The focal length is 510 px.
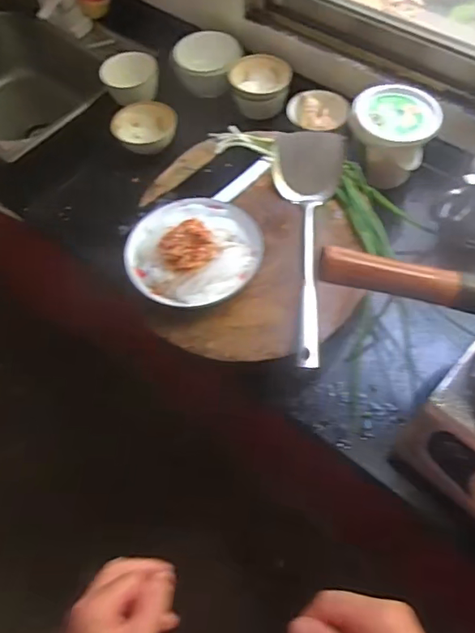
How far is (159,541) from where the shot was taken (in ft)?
5.033

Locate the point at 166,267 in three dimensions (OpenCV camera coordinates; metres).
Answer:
(-0.097, -0.067, 0.693)

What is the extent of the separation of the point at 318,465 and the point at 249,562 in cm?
35.8

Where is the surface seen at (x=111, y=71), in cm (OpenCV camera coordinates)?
(-24.4, -47.3, 98.3)

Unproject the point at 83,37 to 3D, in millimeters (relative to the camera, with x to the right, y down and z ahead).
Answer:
(-348, -632, 1152)

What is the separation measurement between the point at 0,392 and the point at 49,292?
1.179ft

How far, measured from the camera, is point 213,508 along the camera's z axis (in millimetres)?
1610

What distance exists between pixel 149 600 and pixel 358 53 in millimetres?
876

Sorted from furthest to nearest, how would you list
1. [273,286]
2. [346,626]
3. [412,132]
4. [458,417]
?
[412,132] > [273,286] > [458,417] > [346,626]

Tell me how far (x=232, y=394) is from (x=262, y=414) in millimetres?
122

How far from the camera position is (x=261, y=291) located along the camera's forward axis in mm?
699

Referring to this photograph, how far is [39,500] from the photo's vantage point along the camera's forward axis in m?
1.449

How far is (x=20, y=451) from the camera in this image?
4.805ft

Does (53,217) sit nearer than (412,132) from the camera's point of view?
No

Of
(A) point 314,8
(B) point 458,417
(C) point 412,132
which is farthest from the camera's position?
(A) point 314,8

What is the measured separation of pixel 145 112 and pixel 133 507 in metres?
1.148

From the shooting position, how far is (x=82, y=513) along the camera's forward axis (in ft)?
4.895

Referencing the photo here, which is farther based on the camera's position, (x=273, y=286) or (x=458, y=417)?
(x=273, y=286)

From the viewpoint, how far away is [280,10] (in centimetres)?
94.2

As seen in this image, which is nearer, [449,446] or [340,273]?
[340,273]

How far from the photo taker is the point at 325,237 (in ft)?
2.441

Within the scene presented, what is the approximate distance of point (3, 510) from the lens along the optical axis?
1.390 m

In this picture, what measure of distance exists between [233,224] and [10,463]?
3.606ft
